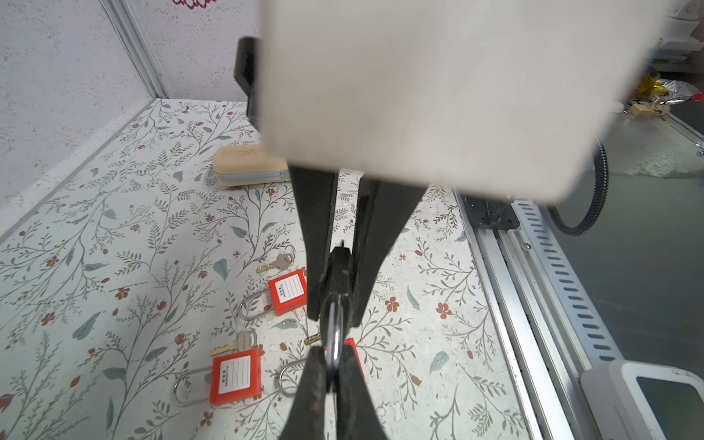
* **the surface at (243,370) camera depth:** 249 millimeters.
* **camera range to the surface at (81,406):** 249 millimeters.
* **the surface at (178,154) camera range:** 504 millimeters.
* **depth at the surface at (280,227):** 387 millimeters.
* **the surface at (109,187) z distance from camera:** 446 millimeters.
